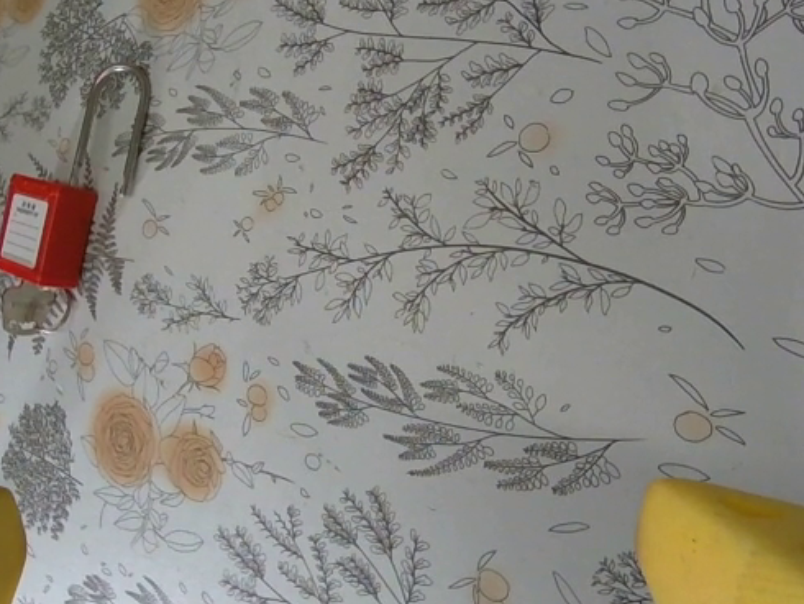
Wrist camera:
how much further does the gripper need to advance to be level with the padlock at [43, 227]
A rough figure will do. 19 centimetres
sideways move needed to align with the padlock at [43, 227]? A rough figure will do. left: 12 centimetres
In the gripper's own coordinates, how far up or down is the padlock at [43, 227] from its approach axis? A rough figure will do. down: 3 centimetres
